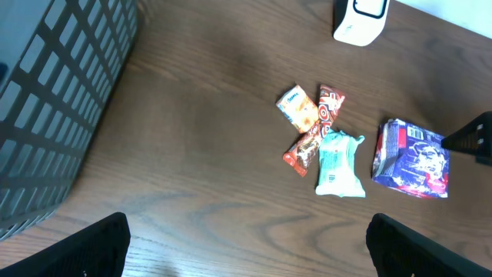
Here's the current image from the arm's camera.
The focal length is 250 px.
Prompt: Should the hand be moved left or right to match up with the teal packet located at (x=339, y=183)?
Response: From what I can see, right.

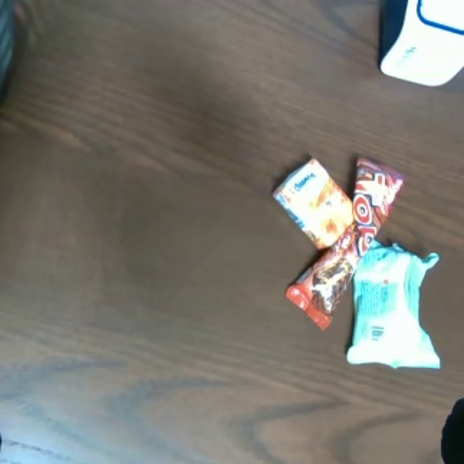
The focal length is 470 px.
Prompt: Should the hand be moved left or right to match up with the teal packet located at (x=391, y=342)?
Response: From what I can see, right.

